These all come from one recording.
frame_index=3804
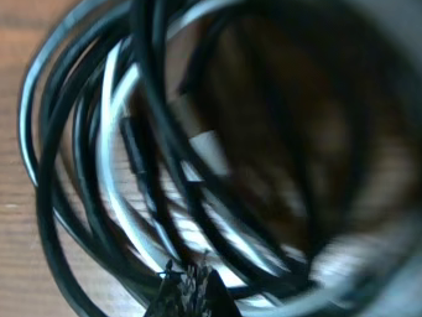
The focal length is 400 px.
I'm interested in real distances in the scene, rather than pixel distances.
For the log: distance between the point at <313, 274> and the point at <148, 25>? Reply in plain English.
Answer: About 0.095 m apart.
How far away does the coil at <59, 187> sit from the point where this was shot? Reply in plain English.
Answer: The camera is 0.145 m from the coil at <59, 187>.
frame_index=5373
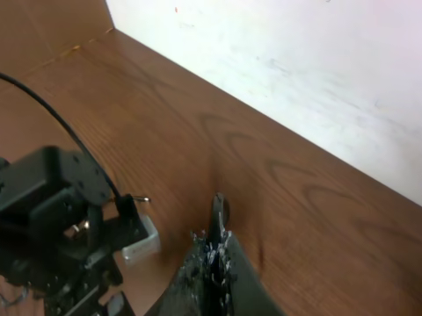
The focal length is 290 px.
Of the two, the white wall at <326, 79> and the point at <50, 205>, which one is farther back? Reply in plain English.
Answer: I'd go with the white wall at <326, 79>.
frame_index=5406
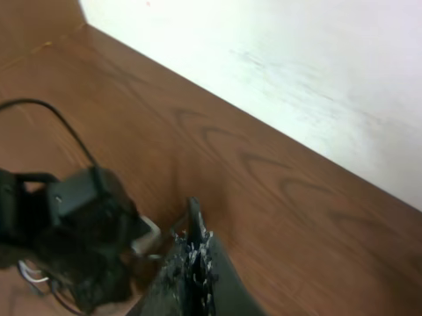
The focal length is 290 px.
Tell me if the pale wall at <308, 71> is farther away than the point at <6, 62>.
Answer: nope
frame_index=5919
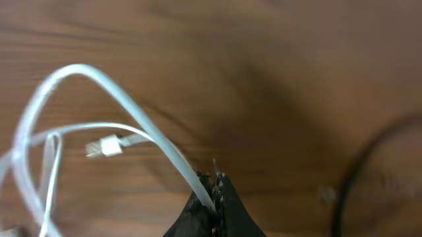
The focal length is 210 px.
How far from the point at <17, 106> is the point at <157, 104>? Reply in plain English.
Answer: About 0.131 m, straight-line.
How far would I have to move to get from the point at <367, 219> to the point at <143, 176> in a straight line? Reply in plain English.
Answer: Looks like 0.185 m.
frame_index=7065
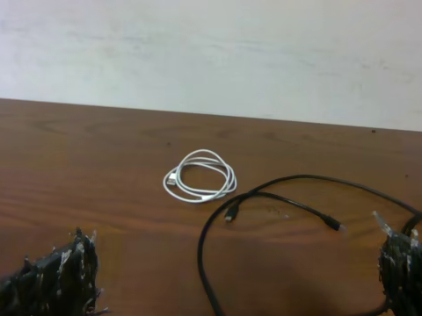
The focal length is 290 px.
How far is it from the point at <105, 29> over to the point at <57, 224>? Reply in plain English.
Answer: My estimate is 0.376 m.
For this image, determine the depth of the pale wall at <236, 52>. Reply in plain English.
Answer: 0.548 m or so.
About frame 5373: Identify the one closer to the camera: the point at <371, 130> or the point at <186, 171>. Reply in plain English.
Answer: It's the point at <371, 130>.
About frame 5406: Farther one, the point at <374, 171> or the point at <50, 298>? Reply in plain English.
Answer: That's the point at <374, 171>.
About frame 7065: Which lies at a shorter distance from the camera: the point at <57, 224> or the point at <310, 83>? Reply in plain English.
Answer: The closer one is the point at <57, 224>.
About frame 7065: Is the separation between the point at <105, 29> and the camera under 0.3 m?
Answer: nope
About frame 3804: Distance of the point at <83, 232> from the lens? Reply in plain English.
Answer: 0.146 m from the camera.
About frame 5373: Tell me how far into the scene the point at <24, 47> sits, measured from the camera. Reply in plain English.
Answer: Close to 0.793 m.
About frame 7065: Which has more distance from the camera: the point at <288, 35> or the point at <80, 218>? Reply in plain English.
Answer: That would be the point at <288, 35>.
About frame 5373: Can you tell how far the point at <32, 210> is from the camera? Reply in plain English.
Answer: That's 0.213 m.
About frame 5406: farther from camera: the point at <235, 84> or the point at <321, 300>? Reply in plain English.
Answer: The point at <235, 84> lies farther out.
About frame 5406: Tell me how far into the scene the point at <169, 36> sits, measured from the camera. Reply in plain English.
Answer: Depth: 0.675 m.
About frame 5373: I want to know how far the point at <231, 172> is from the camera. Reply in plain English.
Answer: Maybe 0.589 m.
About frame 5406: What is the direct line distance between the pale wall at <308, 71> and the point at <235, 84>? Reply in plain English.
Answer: Roughly 0.178 m in a straight line.
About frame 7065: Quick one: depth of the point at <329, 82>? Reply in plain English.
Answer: It's 0.568 m away.
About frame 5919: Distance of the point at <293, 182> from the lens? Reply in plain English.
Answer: 0.179 m or so.
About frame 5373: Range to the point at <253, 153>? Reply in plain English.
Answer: The depth is 0.611 m.
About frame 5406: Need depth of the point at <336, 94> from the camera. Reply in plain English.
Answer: About 0.494 m from the camera.
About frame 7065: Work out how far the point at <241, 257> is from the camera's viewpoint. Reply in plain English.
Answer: Somewhere near 0.299 m.
